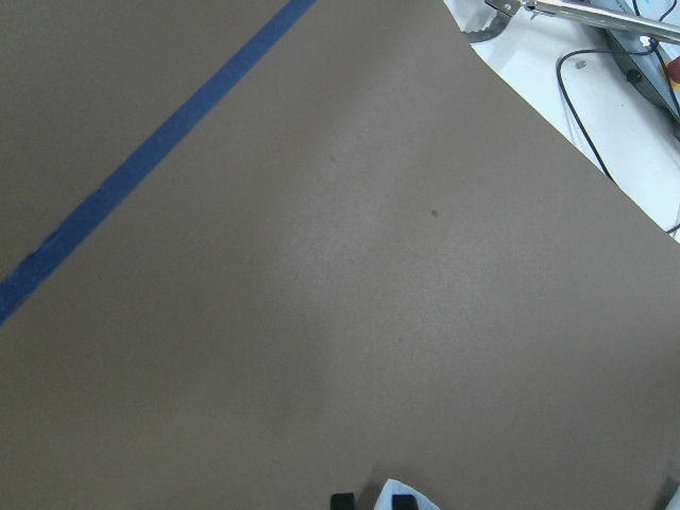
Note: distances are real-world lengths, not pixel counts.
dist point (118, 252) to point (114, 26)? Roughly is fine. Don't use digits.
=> Ten centimetres.
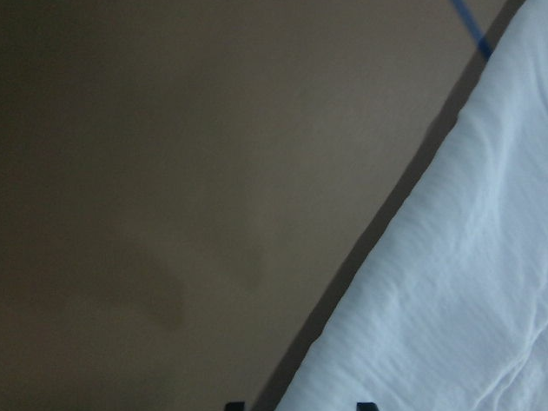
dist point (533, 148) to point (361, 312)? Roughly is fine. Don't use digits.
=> Nineteen centimetres.
